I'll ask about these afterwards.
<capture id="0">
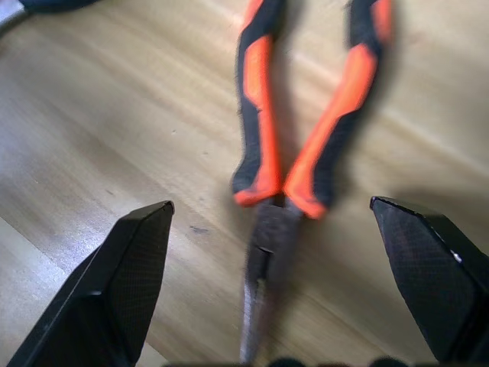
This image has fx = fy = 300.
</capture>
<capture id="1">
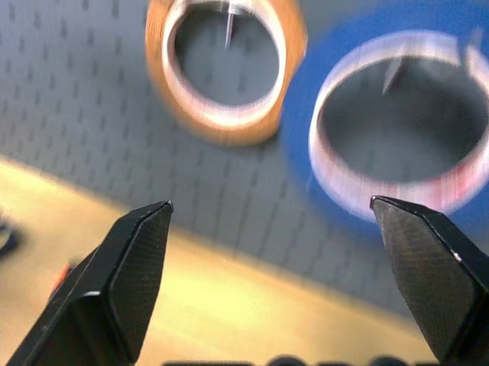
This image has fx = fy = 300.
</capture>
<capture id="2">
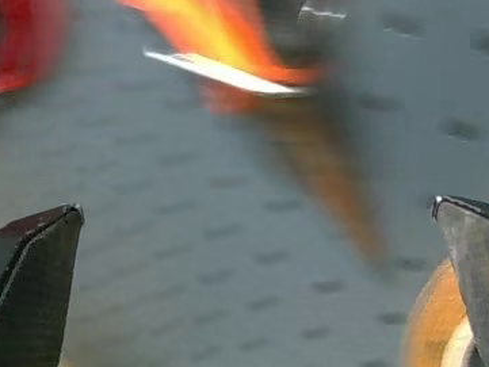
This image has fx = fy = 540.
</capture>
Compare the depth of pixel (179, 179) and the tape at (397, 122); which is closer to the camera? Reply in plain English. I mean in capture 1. Closer: the tape at (397, 122)
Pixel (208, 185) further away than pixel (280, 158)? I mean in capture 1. yes
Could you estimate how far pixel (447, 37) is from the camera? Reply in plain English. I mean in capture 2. About 5.7 inches.
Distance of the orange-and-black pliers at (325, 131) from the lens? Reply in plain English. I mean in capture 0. Around 4.3 inches.
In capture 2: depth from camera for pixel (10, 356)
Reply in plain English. That's 2.7 inches.
